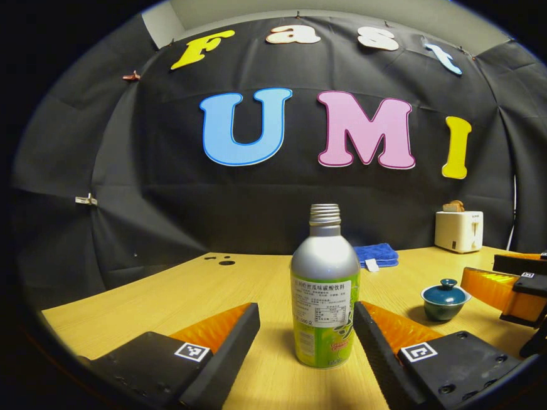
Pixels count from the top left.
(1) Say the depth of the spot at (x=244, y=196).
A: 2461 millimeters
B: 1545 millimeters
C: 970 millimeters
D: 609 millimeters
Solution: D: 609 millimeters
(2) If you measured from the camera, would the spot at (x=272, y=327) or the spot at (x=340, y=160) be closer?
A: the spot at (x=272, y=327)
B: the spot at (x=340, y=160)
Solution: A: the spot at (x=272, y=327)
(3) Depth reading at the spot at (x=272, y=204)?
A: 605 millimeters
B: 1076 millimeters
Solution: A: 605 millimeters
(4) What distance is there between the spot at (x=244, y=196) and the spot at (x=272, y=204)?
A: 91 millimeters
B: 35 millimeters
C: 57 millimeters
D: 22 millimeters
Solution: A: 91 millimeters
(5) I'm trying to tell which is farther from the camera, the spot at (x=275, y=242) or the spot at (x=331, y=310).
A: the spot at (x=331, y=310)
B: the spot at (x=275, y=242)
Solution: B: the spot at (x=275, y=242)
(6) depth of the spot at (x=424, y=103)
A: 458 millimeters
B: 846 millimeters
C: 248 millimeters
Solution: A: 458 millimeters
